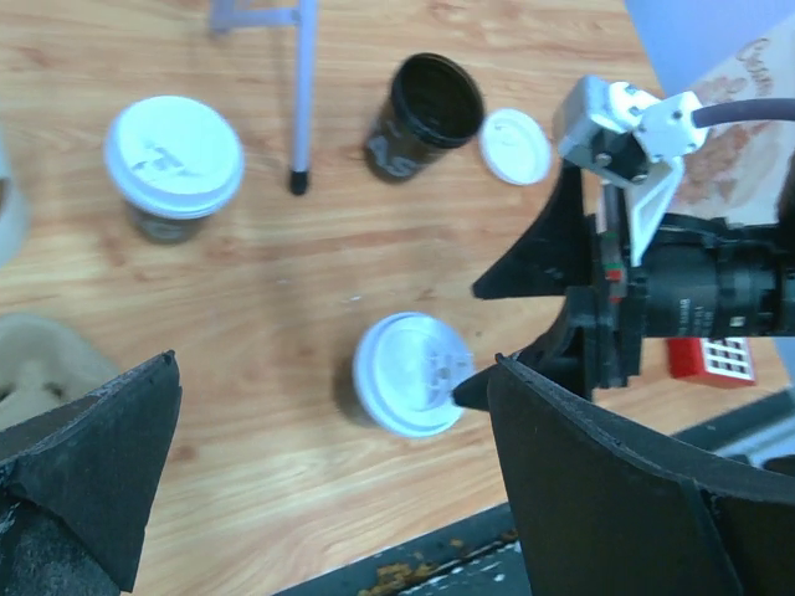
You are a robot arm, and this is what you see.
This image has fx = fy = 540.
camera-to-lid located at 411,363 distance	377 millimeters
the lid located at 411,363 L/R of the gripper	right
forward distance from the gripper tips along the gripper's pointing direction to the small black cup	326 millimeters
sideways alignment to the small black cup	55 millimeters right
